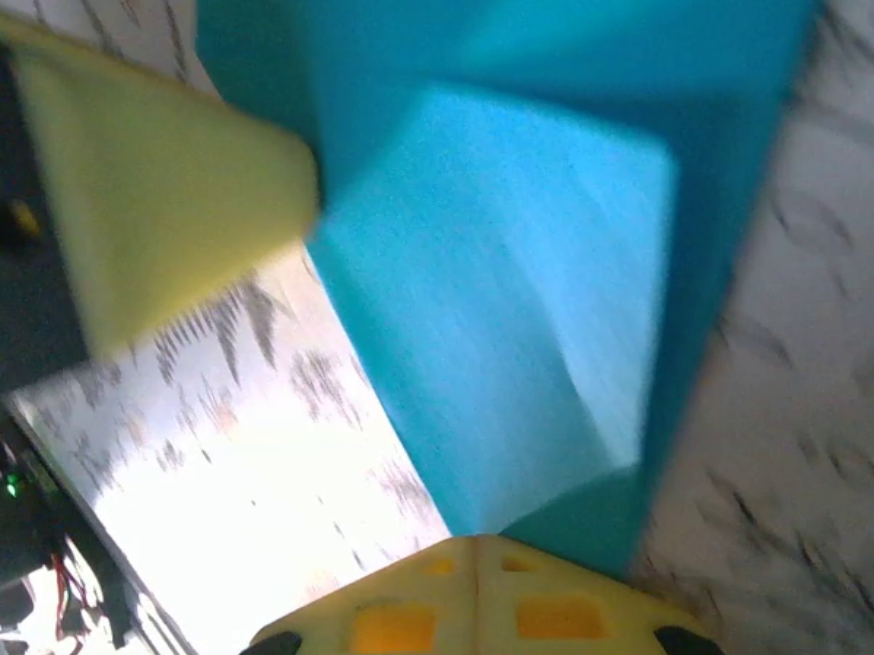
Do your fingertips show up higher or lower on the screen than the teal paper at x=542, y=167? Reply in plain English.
In the photo, the fingertips appear lower than the teal paper at x=542, y=167.
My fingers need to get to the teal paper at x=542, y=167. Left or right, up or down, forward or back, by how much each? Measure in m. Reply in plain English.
0.007 metres right, 0.063 metres up and 0.002 metres back in the gripper frame.
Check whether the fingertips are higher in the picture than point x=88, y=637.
Yes.
